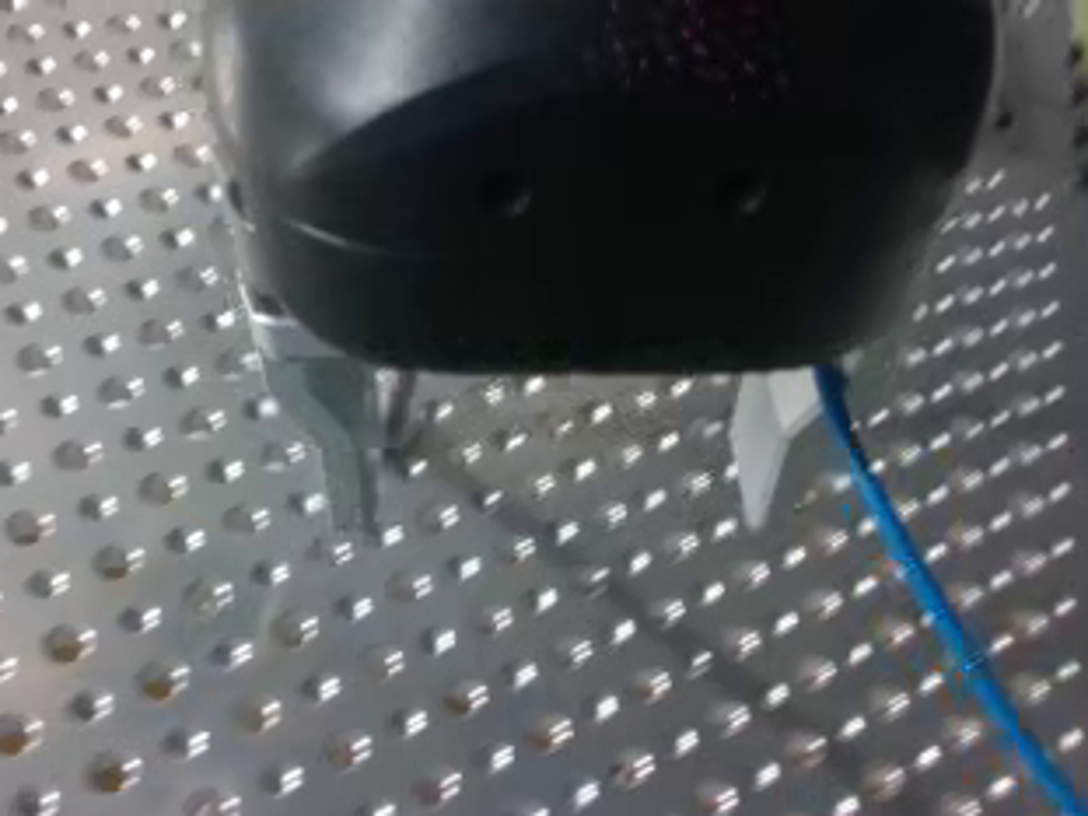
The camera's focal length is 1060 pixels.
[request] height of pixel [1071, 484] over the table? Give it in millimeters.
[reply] approx. 0 mm
